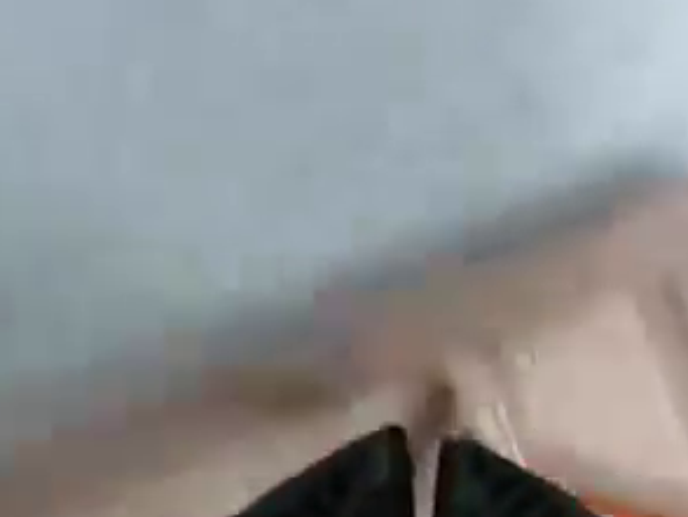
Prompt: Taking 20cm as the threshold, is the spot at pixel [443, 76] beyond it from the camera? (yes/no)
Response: no

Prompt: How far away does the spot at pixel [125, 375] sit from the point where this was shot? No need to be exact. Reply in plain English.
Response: The spot at pixel [125, 375] appears at a camera distance of 14cm.

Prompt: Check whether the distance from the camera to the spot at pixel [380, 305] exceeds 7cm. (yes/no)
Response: yes

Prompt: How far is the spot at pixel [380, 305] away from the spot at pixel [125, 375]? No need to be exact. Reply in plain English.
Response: From the spot at pixel [380, 305] to the spot at pixel [125, 375] it is 3cm.

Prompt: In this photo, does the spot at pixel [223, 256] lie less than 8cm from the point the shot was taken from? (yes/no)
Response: no

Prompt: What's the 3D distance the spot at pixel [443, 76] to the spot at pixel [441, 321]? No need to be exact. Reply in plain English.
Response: The distance from the spot at pixel [443, 76] to the spot at pixel [441, 321] is 3cm.

